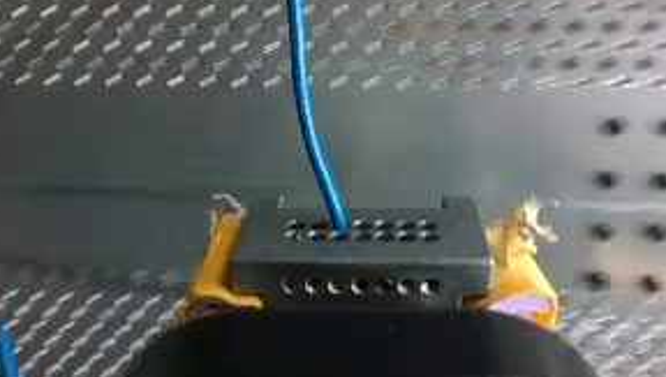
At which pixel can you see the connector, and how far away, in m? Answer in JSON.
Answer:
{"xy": [357, 248], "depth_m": 0.114}

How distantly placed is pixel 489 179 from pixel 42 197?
0.284m

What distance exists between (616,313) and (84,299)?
0.338 meters

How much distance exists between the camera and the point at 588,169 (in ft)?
1.297

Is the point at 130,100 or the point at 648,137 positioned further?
the point at 130,100

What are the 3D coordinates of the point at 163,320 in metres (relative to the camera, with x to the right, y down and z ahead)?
(-0.111, 0.086, 0.457)

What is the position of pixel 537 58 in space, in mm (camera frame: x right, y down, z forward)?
(116, -73, 389)

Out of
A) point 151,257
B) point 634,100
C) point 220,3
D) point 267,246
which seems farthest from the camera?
point 151,257

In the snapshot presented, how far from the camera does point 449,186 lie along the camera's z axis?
41.0 cm

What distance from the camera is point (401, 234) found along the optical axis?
0.117 metres

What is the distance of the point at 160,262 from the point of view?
0.450m

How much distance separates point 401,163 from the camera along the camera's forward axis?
0.413m

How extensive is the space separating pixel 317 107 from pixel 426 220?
301mm

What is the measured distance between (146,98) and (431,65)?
0.574 feet

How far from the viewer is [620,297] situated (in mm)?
405

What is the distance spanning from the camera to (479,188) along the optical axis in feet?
1.337

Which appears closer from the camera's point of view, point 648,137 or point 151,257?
point 648,137

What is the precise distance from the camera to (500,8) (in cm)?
38.7
